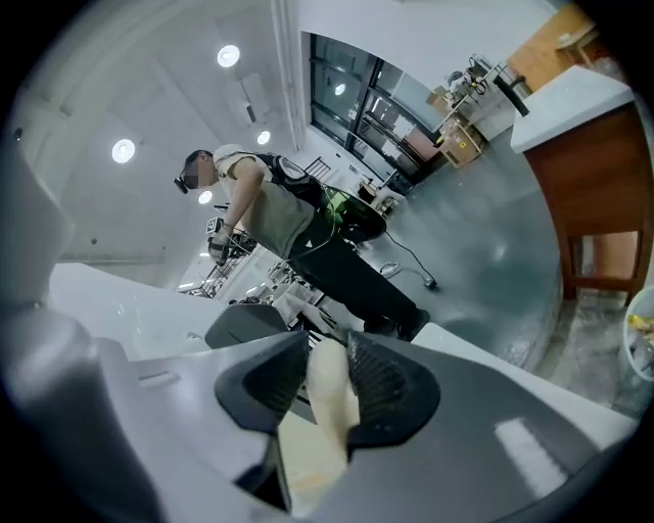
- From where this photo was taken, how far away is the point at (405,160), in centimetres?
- 357.5 cm
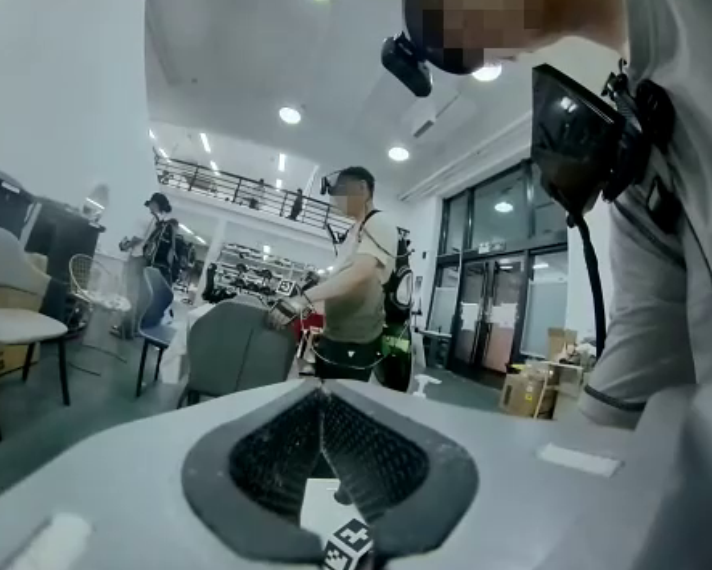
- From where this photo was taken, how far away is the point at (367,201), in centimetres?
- 119.2 cm
